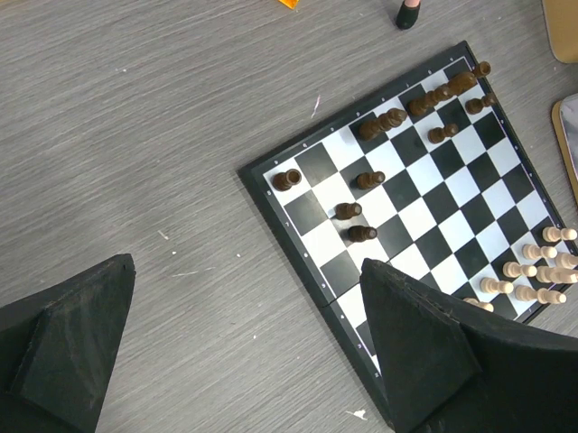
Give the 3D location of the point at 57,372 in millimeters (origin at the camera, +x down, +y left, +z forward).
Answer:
(37, 55, 87)

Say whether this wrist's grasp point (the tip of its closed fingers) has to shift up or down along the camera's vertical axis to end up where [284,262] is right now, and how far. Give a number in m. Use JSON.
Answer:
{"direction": "down", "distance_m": 0.023}

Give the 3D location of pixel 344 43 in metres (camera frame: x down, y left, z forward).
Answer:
(-0.172, -0.054, 0.395)

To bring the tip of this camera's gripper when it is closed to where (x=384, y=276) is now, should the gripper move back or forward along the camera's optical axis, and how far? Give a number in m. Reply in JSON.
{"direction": "back", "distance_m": 0.021}

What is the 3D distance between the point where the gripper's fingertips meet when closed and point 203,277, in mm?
195

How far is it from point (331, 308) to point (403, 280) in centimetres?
24.1

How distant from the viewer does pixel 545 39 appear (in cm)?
48.3

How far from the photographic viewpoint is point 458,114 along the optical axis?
41.2 cm

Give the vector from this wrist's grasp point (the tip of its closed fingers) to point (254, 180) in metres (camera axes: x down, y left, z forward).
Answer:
(-0.049, 0.013, 0.188)

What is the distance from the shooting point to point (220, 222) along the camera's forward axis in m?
0.340

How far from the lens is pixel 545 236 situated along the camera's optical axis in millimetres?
433

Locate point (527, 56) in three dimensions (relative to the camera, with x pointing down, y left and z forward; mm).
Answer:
(-184, -273, 472)

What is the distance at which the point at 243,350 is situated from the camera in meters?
0.339

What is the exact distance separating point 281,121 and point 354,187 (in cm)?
9.1

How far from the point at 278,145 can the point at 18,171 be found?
21.9cm

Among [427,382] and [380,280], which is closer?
[427,382]

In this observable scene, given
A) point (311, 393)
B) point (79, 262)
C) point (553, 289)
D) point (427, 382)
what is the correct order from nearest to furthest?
point (427, 382), point (79, 262), point (311, 393), point (553, 289)

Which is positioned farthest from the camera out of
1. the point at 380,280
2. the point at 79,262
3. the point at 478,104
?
the point at 478,104

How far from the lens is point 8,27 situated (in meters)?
0.294

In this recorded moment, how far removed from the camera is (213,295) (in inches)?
13.13

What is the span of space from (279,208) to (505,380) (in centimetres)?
27.9

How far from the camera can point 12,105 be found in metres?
0.291

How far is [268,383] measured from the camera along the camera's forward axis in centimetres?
34.4

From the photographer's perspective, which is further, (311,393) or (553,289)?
(553,289)

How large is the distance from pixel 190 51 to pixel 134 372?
28.0cm

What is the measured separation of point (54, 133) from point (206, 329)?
206mm

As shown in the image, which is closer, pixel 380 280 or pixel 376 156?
pixel 380 280
